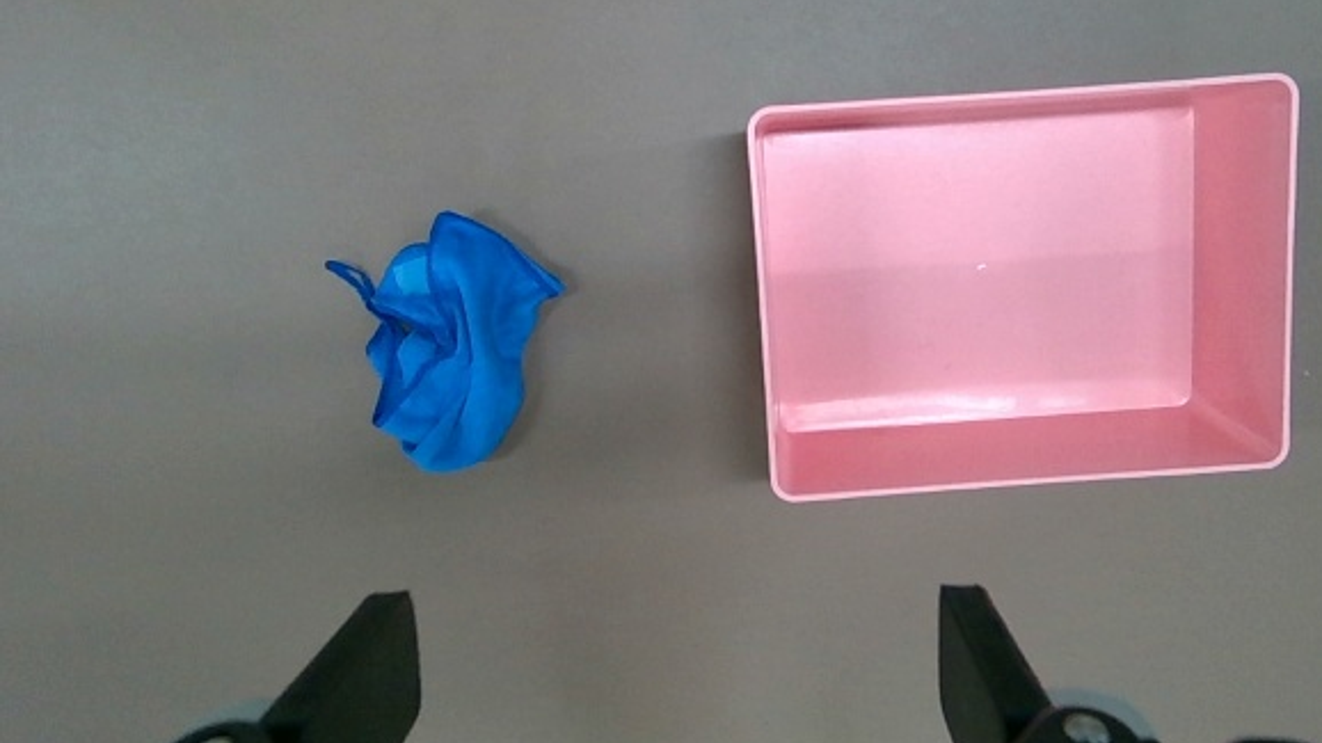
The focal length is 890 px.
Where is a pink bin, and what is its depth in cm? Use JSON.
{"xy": [1023, 289], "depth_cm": 62.0}
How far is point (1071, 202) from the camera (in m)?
0.609
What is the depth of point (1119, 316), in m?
0.623
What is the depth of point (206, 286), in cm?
62.9
